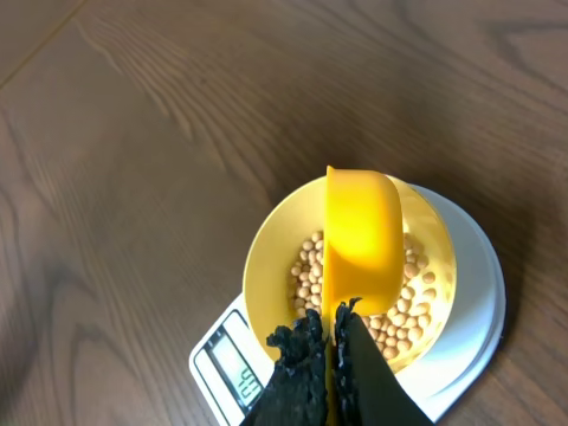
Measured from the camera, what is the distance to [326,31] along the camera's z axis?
41.2 centimetres

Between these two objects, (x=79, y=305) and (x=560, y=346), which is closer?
(x=560, y=346)

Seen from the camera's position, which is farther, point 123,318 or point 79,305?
point 79,305

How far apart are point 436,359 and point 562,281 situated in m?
0.097

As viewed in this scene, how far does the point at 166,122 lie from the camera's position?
473mm

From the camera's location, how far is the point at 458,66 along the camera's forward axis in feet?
1.039

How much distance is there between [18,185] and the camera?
57.0cm

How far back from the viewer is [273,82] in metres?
0.416

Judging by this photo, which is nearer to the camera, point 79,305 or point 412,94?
point 412,94

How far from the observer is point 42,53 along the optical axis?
72.8 centimetres

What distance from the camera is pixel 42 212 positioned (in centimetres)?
51.5

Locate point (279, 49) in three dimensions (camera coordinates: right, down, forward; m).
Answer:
(-0.004, -0.185, 0.433)

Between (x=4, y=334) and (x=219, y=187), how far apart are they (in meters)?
0.297

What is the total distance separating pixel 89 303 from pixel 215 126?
0.225m

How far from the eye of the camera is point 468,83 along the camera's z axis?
1.004 ft

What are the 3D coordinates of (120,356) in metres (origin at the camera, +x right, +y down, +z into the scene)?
(-0.146, 0.130, 0.359)

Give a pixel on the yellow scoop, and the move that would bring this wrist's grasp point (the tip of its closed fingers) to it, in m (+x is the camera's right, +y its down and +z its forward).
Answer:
(365,231), offset (0.021, -0.028, 0.043)

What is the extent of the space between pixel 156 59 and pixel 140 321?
361 millimetres
